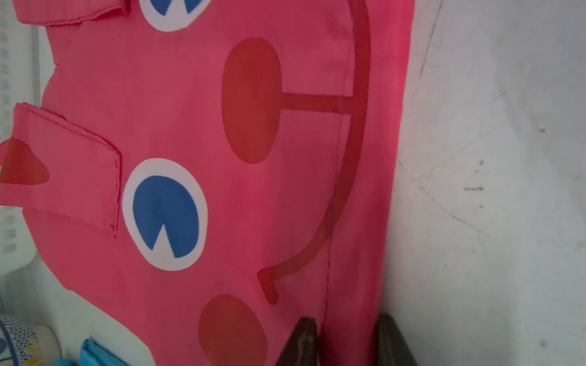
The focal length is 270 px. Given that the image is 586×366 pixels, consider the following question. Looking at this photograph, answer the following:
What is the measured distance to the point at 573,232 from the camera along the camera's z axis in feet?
0.19

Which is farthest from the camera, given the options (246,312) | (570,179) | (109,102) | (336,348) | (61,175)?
(61,175)

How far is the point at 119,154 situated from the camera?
160 millimetres

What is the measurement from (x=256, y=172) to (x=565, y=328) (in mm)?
108

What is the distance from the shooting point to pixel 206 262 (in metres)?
0.13

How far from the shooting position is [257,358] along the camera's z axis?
12.1 cm

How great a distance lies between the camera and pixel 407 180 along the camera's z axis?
81mm

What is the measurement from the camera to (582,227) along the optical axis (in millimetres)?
58

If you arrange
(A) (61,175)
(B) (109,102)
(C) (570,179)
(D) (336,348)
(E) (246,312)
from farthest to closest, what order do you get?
(A) (61,175)
(B) (109,102)
(E) (246,312)
(D) (336,348)
(C) (570,179)

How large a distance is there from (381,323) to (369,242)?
0.02 m

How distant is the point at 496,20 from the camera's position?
0.07m

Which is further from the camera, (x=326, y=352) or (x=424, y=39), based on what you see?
(x=326, y=352)

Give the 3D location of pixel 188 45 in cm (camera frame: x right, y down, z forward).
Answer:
(-4.5, -5.7, 12.5)

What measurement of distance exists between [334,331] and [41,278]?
25.4 centimetres

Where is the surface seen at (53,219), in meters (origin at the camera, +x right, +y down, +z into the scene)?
(-0.157, 0.022, 0.208)

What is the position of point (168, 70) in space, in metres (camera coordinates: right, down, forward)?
(-0.056, -0.049, 0.134)

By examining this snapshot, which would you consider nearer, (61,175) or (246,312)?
(246,312)

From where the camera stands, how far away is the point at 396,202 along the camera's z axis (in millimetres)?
84

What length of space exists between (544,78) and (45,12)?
0.849 feet

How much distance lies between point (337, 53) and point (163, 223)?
114mm

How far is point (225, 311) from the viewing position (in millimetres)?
130

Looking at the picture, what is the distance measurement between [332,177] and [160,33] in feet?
0.35

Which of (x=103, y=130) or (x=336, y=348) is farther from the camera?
(x=103, y=130)
